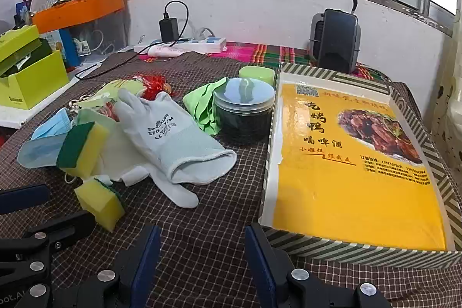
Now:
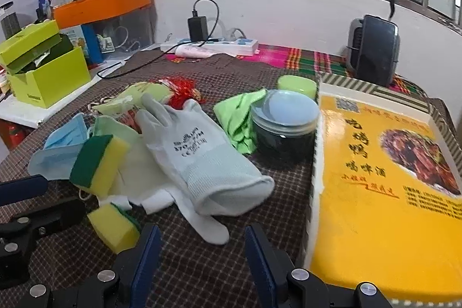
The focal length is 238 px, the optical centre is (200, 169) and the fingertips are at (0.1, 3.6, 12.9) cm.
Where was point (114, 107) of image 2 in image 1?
[93, 102]
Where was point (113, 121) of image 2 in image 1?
[94, 112]
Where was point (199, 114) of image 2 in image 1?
[170, 103]
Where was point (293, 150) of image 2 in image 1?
[253, 128]
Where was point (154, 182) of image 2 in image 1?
[132, 161]
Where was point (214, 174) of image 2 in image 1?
[183, 151]
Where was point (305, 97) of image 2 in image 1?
[263, 83]
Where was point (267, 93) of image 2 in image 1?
[227, 80]
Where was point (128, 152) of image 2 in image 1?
[108, 138]
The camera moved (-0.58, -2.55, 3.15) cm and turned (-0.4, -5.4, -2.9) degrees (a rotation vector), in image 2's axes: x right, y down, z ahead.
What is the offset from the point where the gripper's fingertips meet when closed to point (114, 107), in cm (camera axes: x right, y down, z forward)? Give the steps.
In image 1: (93, 102)
Lens distortion: too large to triangulate
Depth by eye: about 31.4 cm
Right of the camera: about -12.2 cm
Down from the camera: about -8.8 cm
From the fingertips = (right, down, depth) - fingertips = (-12.2, -8.8, 31.4) - (0.1, 3.6, 12.9) = (-12.3, -12.4, 18.5) cm
Would the fingertips close on that exact spot? no
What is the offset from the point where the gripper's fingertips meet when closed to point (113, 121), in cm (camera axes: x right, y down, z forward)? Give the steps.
In image 1: (94, 112)
Lens distortion: too large to triangulate
Depth by eye: about 24.9 cm
Right of the camera: about -9.6 cm
Down from the camera: about -5.4 cm
From the fingertips = (right, down, depth) - fingertips = (-9.6, -5.4, 24.9) - (0.1, 3.6, 12.9) = (-9.7, -9.0, 12.0) cm
Would the fingertips close on that exact spot? no
